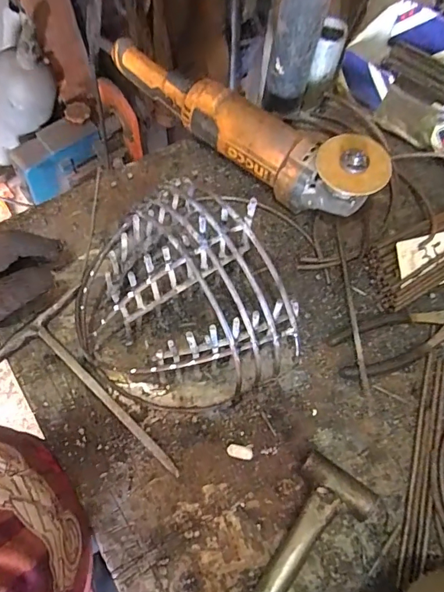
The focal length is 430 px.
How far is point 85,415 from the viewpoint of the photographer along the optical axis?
419 mm

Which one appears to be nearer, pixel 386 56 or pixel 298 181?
pixel 298 181

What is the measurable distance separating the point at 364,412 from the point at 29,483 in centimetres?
31.9

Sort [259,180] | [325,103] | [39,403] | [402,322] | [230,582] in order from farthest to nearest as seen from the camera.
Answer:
[325,103]
[259,180]
[402,322]
[39,403]
[230,582]

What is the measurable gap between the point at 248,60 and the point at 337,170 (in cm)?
102.9

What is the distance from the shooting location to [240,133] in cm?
51.1

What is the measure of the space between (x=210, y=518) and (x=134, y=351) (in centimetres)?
18.2

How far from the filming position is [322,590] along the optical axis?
0.368 metres

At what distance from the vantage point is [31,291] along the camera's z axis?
0.415 m

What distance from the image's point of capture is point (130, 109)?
4.171ft

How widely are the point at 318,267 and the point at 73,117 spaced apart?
955mm

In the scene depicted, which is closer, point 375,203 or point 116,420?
point 116,420

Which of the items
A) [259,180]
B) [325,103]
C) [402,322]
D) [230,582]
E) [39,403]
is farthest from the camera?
[325,103]

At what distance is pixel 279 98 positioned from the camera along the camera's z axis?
1.825 ft

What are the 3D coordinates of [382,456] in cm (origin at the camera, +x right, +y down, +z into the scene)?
(15.7, 16.0, 42.3)

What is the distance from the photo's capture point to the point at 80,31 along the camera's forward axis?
1.147 metres

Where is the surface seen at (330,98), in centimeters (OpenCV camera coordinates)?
(13.9, -25.3, 59.6)

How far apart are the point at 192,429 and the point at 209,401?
3.3cm

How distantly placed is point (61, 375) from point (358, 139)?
1.282 ft

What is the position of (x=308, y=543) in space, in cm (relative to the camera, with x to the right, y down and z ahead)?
(7.5, 21.8, 36.7)

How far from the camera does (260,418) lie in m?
0.434

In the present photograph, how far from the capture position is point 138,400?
1.426 feet

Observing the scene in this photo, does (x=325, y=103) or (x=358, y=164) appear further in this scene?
(x=325, y=103)
